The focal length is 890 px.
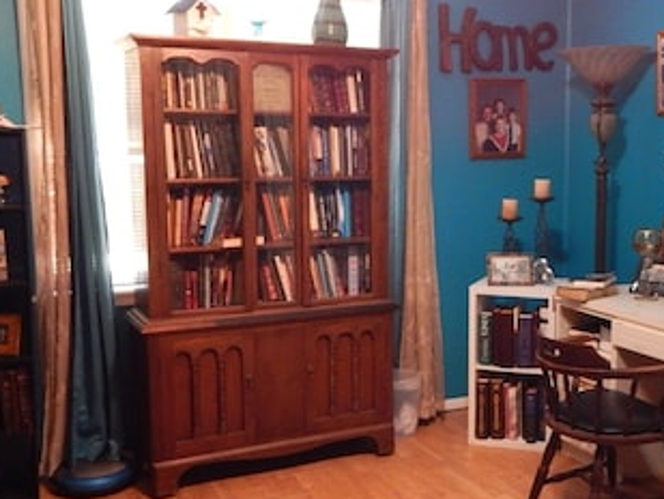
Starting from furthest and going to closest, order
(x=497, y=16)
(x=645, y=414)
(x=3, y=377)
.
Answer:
1. (x=497, y=16)
2. (x=3, y=377)
3. (x=645, y=414)

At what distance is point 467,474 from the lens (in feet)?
12.1

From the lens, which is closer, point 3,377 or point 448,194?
point 3,377

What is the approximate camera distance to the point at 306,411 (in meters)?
3.83

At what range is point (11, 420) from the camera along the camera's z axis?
362 cm

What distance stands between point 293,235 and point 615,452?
5.31 ft

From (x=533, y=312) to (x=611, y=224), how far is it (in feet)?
2.44

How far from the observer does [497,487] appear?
11.6 ft

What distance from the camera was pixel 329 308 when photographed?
3834 mm

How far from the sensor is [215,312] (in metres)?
3.71

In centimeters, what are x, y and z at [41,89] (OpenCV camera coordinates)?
(-110, -62, 367)

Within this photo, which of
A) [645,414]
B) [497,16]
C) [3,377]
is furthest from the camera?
[497,16]

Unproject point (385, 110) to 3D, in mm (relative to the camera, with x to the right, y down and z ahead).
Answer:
(242, -605, 3900)

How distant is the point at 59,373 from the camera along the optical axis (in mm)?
3794

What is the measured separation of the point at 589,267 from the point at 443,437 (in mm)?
1200

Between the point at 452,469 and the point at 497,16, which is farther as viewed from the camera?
the point at 497,16

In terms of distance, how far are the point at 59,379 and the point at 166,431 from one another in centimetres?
52

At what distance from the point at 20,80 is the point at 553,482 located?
2635 millimetres

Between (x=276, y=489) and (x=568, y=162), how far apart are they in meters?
2.27

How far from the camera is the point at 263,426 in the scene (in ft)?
12.3

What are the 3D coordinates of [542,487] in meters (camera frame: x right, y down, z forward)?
(0.81, 0.91, 3.30)

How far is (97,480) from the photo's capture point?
3.64 m

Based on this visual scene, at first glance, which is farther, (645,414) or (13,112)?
(13,112)
